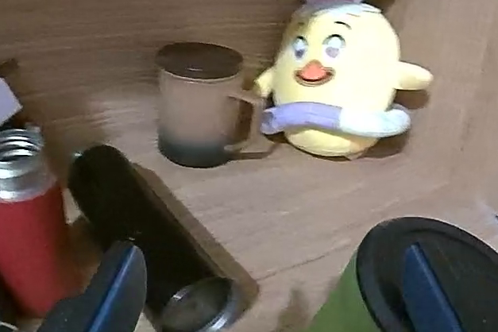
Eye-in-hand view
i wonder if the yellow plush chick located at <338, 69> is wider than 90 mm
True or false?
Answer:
True
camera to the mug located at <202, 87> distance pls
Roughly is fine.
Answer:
It's roughly 475 mm from the lens.
